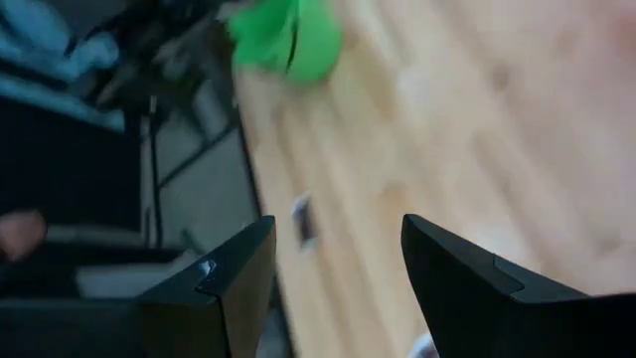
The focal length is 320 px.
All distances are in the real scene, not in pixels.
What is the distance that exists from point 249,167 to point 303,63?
0.217 meters

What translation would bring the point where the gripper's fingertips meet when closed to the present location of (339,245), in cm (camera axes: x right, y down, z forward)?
(2.0, 7.2, 33.0)

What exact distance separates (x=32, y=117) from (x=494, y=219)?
2673 mm

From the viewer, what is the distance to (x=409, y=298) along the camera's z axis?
370 millimetres

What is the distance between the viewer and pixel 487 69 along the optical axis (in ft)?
1.214

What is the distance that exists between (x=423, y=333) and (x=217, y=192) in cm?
180.7

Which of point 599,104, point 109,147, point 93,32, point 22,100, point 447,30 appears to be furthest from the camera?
point 109,147

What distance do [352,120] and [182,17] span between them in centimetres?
27.5

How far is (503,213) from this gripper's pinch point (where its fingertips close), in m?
0.289

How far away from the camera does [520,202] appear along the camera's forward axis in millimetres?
325

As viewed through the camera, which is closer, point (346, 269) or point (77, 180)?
point (346, 269)

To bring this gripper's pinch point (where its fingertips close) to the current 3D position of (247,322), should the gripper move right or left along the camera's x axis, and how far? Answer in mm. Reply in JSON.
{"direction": "left", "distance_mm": 26}

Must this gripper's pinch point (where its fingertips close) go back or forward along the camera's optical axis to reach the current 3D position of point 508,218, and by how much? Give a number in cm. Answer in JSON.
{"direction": "forward", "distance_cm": 21.9}

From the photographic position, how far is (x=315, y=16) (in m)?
0.414

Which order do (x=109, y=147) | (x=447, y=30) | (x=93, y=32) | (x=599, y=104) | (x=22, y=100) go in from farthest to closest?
(x=109, y=147) > (x=22, y=100) > (x=447, y=30) > (x=599, y=104) > (x=93, y=32)

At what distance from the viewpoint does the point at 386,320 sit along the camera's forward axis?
38.1 cm

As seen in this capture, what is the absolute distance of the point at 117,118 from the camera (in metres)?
2.572

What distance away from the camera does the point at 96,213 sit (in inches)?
86.10

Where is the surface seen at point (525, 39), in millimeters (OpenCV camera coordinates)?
(229, -153, 353)

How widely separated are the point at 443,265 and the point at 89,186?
2.652 meters

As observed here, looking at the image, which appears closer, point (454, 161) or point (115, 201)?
point (454, 161)

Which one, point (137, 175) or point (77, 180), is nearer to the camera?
point (77, 180)

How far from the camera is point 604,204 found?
0.941 ft

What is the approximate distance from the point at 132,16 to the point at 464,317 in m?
0.279

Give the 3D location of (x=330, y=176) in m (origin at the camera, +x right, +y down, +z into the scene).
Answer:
(0.019, -0.003, 0.472)

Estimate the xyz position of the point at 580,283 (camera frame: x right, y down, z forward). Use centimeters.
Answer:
(23.5, 9.4, 28.6)

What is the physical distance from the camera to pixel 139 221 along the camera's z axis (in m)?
2.426
